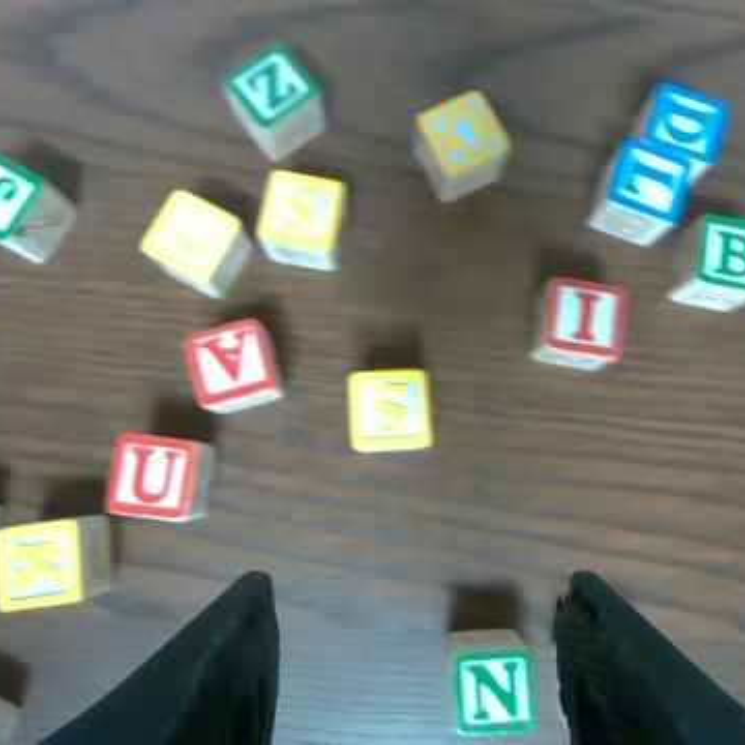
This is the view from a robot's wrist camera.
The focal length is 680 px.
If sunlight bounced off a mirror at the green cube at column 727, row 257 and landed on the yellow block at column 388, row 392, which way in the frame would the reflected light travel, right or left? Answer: left
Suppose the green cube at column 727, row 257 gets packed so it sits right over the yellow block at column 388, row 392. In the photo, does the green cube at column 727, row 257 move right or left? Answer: left
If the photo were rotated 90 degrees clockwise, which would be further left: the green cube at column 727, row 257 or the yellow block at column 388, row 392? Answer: the yellow block
